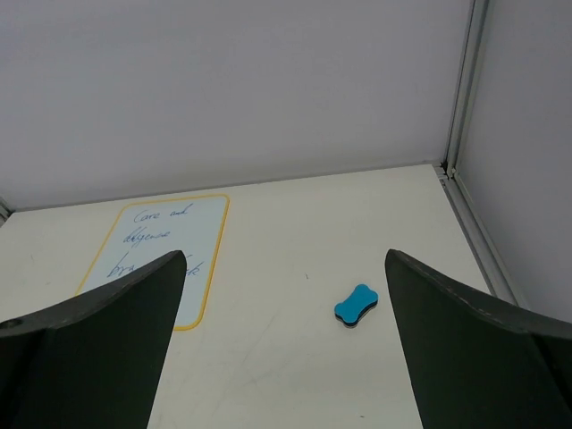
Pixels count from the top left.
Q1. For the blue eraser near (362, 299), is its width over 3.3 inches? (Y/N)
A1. N

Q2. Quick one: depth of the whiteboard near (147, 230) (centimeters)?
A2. 80.2 centimeters

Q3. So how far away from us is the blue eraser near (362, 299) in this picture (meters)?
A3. 0.553 meters

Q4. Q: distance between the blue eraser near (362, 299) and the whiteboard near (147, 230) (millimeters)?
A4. 515 millimeters

